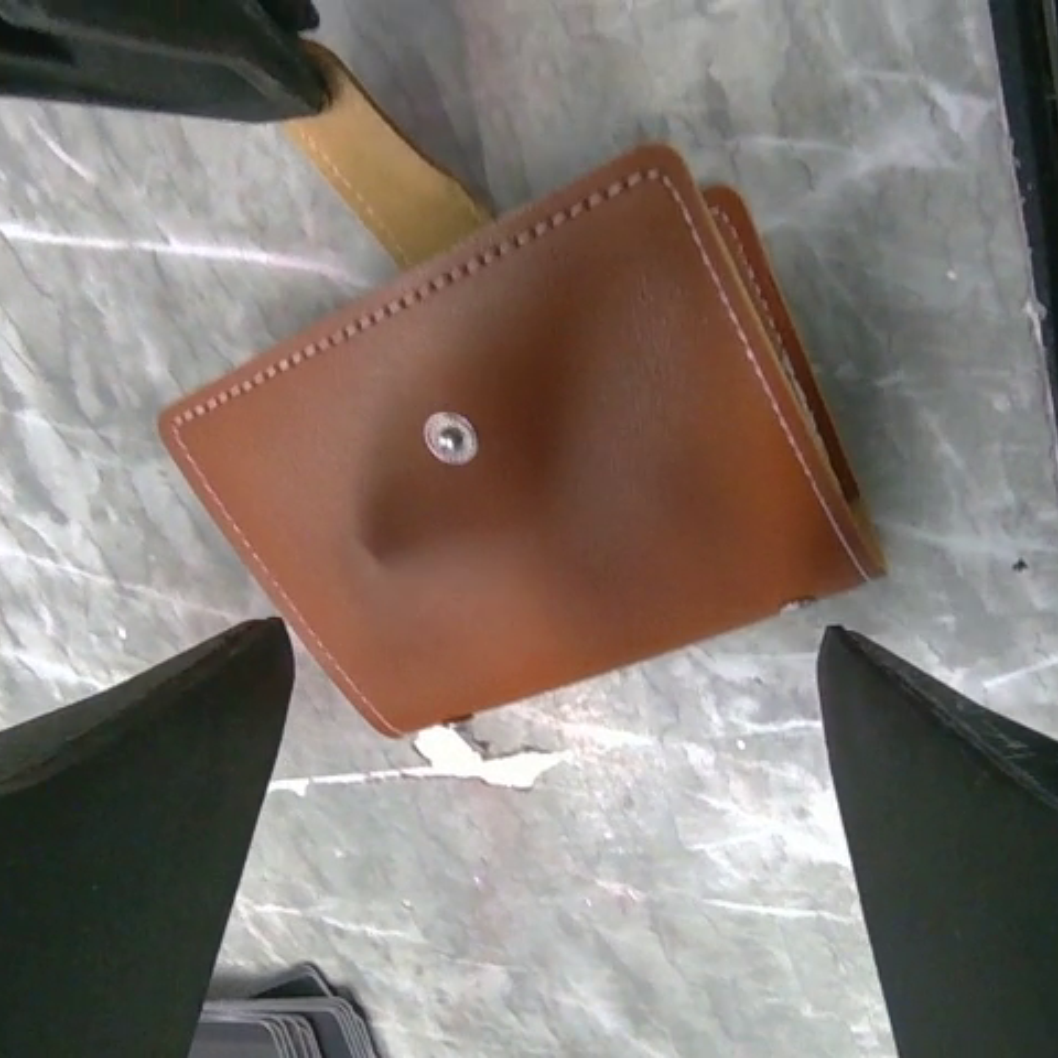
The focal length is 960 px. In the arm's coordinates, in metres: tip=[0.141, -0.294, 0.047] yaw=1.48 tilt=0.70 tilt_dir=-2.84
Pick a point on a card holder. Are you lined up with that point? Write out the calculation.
Card holder: at (541, 439)
Spot straight below the gripper: (583, 614)
Offset right in the picture: about -0.004 m
Offset up in the picture: about 0.031 m
Picture right, in the arm's axes = (cos(yaw), sin(yaw)) = (cos(1.48), sin(1.48)) = (0.091, 0.996)
Picture up, in the arm's axes = (-sin(yaw), cos(yaw)) = (-0.996, 0.091)
Move = offset right * picture right + offset up * picture up = -0.004 * (0.091, 0.996) + 0.031 * (-0.996, 0.091) = (-0.031, -0.001) m
Goal = tip + move = (0.141, -0.294) + (-0.031, -0.001) = (0.110, -0.295) m
Distance to move = sqrt((-0.031)^2 + (-0.001)^2) = 0.031 m
Lined up (within 0.02 m)? 0.031 >= 0.02, so no
